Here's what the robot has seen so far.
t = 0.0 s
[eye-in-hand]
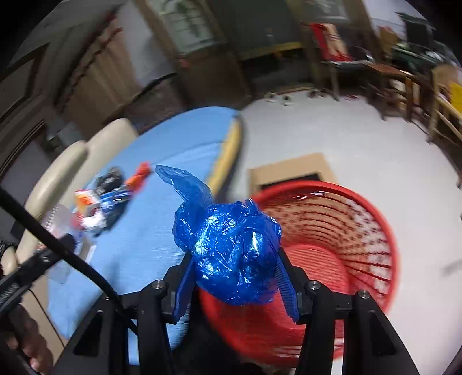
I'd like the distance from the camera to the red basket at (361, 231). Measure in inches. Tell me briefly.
Around 7.8 inches.
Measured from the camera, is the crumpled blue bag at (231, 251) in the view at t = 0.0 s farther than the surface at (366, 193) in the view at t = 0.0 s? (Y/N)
N
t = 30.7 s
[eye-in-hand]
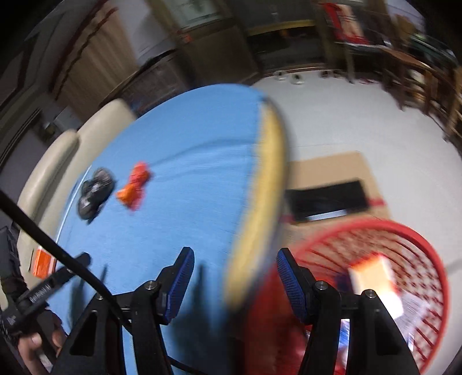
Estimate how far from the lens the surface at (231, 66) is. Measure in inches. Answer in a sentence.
The surface at (231, 66) sits about 62.2 inches away.
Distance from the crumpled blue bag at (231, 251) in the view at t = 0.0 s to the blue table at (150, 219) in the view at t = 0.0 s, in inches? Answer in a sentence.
I'd say 7.8 inches.
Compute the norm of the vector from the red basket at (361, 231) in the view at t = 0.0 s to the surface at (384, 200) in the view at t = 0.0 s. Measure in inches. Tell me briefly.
Roughly 31.7 inches.
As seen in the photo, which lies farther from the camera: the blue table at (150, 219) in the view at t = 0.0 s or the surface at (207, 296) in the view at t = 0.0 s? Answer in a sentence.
That's the blue table at (150, 219) in the view at t = 0.0 s.
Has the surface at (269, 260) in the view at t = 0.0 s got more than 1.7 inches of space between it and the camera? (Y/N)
Y
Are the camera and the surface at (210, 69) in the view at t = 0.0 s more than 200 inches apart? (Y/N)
N
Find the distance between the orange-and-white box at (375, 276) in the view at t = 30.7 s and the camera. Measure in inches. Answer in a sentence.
I'd say 5.2 inches.
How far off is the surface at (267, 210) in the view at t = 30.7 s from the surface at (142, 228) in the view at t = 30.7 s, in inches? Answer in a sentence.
I get 6.2 inches.
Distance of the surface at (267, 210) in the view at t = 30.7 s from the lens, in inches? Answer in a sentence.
The depth is 5.9 inches.
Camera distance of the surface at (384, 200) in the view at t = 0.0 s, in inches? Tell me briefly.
Roughly 27.5 inches from the viewpoint.
